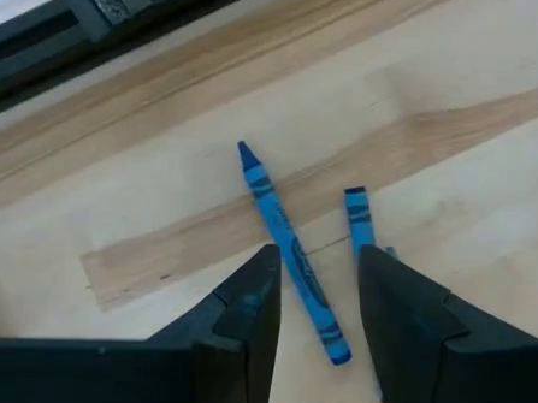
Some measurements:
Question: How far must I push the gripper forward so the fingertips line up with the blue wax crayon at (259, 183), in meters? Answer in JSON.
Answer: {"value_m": 0.045}

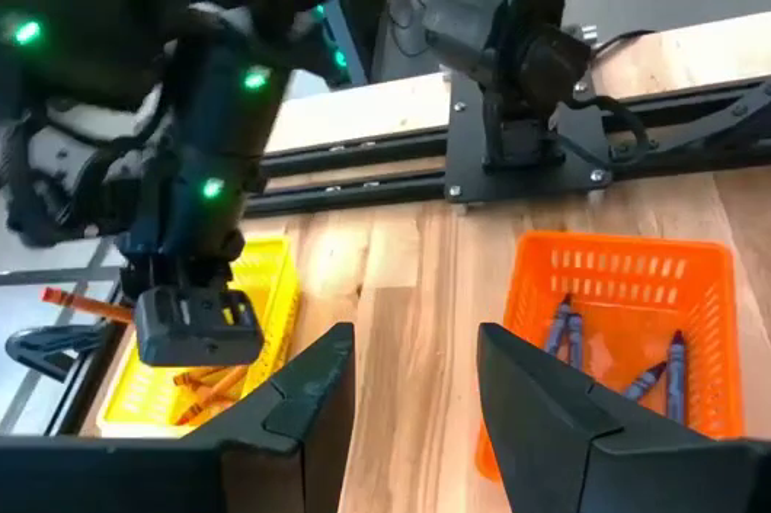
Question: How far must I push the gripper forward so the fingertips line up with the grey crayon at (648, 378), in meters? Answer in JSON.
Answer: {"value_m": 0.143}

